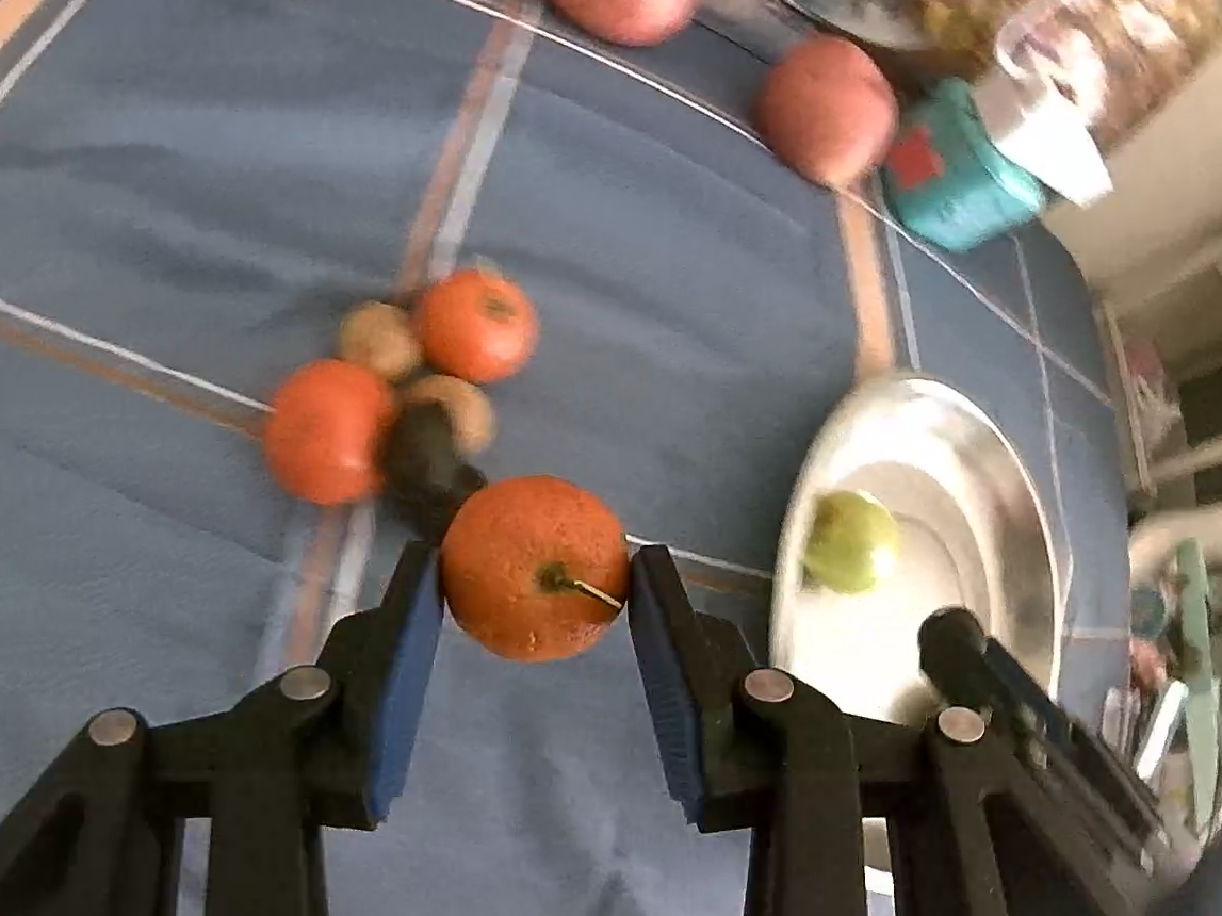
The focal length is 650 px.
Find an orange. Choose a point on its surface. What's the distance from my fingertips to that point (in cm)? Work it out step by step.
Where the fingertips would meet: at (525, 555), depth ≈ 13.1 cm
Orange: at (519, 529), depth ≈ 11.2 cm
Forward = object depth - fingertip depth = 11.2 - 13.1 = -1.9 cm
Right of the fingertips ≈ -0.1 cm
Down from the fingertips ≈ -1.0 cm
Total distance = √(forward² + right² + down²) = √((-1.9)² + (-0.1)² + (-1.0)²) = 2.1 cm
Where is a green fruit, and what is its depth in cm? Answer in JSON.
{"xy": [857, 539], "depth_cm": 21.2}
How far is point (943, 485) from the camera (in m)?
0.286
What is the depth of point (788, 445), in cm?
25.2
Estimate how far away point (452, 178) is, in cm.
23.5
